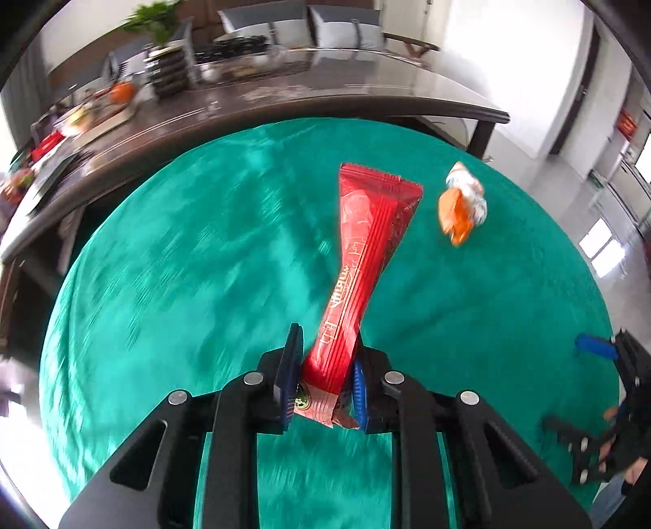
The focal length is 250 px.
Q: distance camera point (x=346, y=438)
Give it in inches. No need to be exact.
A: 5 in
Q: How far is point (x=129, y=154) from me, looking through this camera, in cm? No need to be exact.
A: 24 cm
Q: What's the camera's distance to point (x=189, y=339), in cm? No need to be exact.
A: 14 cm
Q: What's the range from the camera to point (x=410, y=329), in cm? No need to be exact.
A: 16 cm
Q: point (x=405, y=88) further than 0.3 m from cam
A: yep
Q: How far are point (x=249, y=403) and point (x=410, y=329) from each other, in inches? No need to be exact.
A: 5 in
